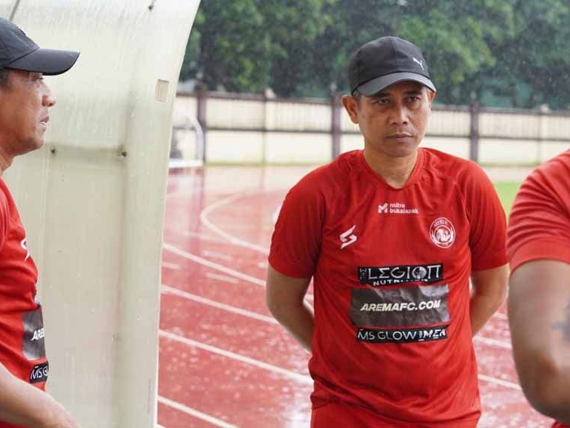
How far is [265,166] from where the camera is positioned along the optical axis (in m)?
34.3

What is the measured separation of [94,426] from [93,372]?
0.19 metres

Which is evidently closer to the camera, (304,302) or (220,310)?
(304,302)

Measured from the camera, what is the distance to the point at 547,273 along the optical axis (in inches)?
56.5

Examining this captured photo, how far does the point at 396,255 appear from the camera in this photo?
292 centimetres

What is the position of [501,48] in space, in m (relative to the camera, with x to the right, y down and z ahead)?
(10.28, -7.83, 48.38)

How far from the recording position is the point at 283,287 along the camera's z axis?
3291 mm

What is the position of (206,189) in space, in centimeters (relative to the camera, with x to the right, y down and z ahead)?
(-186, -59, 2449)

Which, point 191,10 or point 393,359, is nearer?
point 393,359

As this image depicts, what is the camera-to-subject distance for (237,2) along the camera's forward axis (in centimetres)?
4082

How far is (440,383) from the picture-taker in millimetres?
2901

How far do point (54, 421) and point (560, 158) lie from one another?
113cm

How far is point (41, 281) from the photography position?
141 inches

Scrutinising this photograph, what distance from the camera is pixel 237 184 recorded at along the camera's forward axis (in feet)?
86.9

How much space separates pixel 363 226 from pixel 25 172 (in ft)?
4.27

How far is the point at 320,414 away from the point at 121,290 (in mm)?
906

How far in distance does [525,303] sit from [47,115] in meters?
1.44

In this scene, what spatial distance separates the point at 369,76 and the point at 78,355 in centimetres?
141

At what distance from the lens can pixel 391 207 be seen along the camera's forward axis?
2.99m

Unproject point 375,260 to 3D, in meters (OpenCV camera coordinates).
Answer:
(0.26, 0.13, 2.92)

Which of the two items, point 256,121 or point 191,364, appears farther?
point 256,121

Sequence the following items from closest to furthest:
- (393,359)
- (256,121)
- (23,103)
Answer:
(23,103)
(393,359)
(256,121)

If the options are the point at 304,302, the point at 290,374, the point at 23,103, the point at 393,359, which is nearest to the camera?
the point at 23,103
